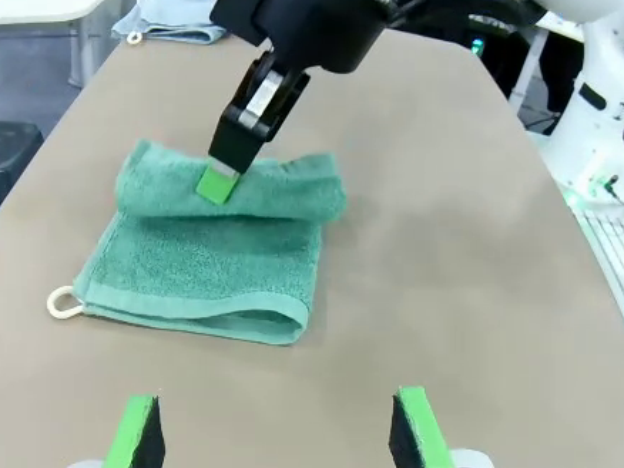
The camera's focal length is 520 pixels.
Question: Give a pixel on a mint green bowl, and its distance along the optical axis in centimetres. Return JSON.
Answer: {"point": null, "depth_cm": null}

